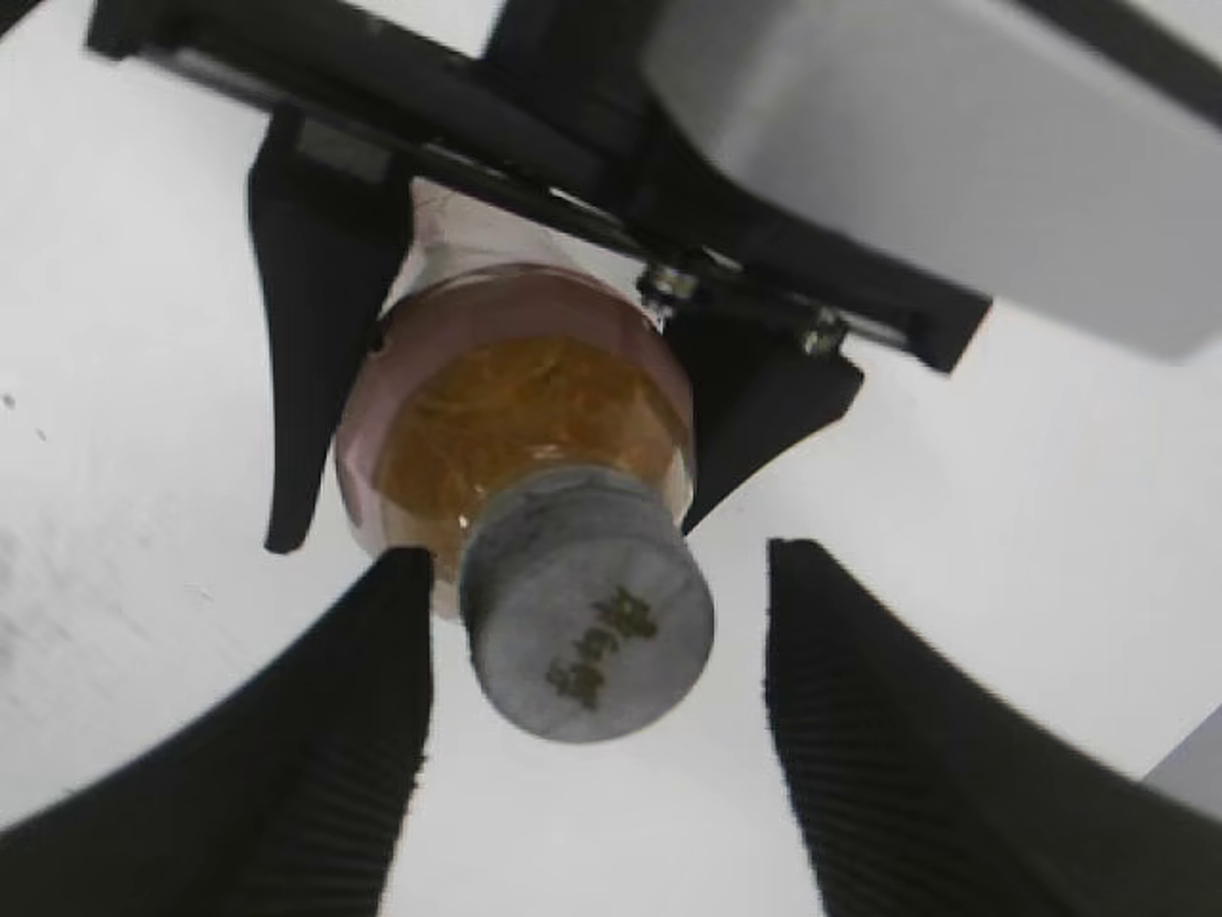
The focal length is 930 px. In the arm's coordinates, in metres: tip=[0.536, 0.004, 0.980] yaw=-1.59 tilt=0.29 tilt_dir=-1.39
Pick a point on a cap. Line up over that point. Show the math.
Cap: pixel (587, 604)
Spot straight below the gripper: (606, 619)
Offset right in the picture ≈ -0.006 m
Offset up in the picture ≈ 0.011 m
Picture right, in the arm's axes = (cos(yaw), sin(yaw)) = (cos(-1.59), sin(-1.59)) = (-0.019, -1.000)
Picture up, in the arm's axes = (-sin(yaw), cos(yaw)) = (1.000, -0.019)
Move = offset right · picture right + offset up · picture up = -0.006 · (-0.019, -1.000) + 0.011 · (1.000, -0.019) = (0.011, 0.006) m
Target = tip + move = (0.536, 0.004) + (0.011, 0.006) = (0.547, 0.010) m
Length of the move = √(0.011² + 0.006²) = 0.013 m
Already lined up (within 0.02 m)? 0.013 < 0.02, so yes
